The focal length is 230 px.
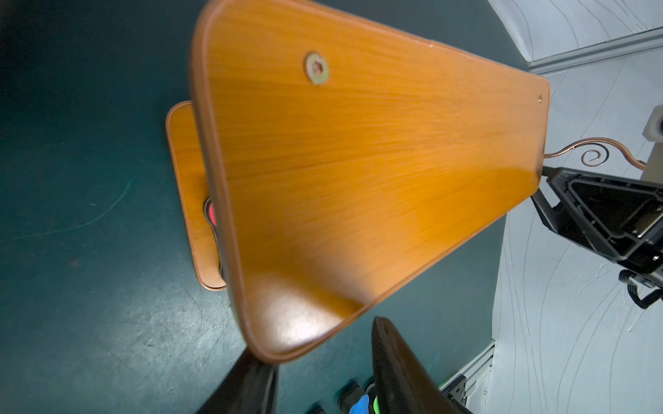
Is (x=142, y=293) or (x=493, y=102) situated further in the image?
(x=142, y=293)

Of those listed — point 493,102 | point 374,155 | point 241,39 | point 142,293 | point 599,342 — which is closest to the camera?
point 241,39

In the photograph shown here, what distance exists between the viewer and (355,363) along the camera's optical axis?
311mm

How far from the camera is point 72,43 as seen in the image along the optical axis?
0.426 ft

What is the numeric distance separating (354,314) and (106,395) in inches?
7.74

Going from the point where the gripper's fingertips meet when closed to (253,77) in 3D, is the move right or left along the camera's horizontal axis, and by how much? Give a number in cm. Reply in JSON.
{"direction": "left", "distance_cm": 1.8}

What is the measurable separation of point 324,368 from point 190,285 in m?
0.19

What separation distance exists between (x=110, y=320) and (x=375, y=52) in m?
0.21

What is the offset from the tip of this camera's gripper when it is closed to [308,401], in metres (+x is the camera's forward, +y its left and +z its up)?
(0.172, 0.022, -0.167)

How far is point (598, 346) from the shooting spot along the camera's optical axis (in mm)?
514

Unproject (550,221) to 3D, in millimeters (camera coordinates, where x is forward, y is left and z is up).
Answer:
(237, -228, -20)

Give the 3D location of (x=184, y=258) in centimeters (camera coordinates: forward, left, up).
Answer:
(17.6, 10.9, -4.1)

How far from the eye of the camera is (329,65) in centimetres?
6.8

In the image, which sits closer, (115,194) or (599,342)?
(115,194)

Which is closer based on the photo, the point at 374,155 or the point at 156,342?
the point at 374,155

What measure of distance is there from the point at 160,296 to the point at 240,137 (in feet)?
0.56

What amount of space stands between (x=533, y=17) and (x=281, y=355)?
0.73 metres

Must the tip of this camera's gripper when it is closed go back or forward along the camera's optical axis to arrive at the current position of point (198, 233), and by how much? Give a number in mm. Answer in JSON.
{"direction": "forward", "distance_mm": 83}

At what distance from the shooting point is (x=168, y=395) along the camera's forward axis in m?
0.18

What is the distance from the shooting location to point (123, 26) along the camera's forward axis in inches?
5.56

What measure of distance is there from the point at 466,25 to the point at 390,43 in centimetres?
43.5

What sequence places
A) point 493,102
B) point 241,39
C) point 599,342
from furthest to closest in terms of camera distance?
point 599,342
point 493,102
point 241,39

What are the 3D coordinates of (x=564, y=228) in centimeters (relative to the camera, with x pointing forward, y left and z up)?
(23.1, -23.6, -2.6)

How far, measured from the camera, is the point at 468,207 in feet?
0.43

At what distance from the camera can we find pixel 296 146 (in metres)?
0.06

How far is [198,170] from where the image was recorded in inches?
6.81

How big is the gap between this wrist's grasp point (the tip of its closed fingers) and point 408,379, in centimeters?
4.0
